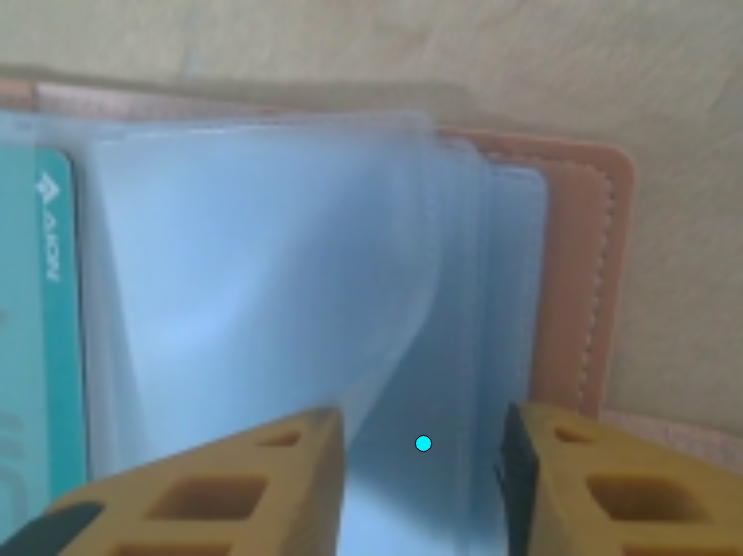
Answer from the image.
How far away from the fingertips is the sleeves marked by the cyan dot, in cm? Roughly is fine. approximately 1 centimeter
